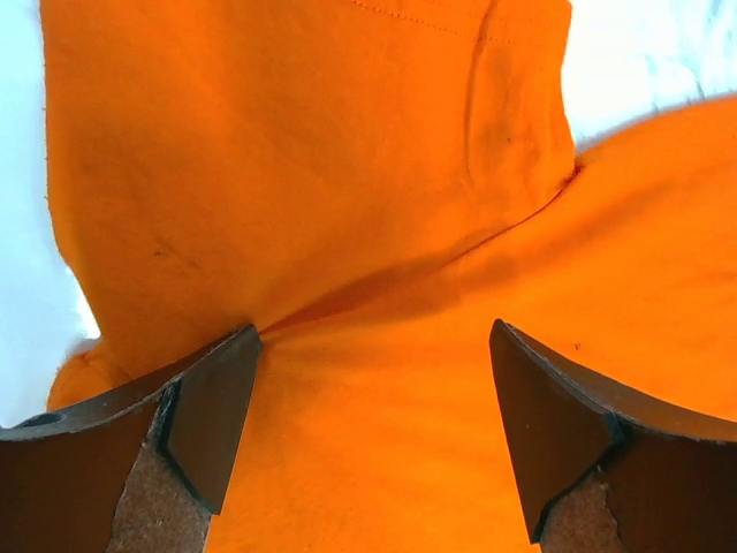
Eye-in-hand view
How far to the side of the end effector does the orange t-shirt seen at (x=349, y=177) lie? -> 0.7 cm to the left
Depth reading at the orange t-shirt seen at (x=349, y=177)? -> 14.8 cm
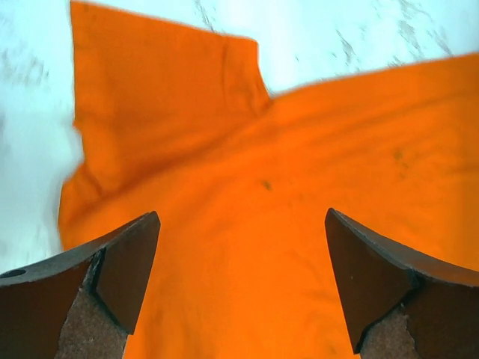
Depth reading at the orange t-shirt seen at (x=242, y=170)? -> 29.9 cm
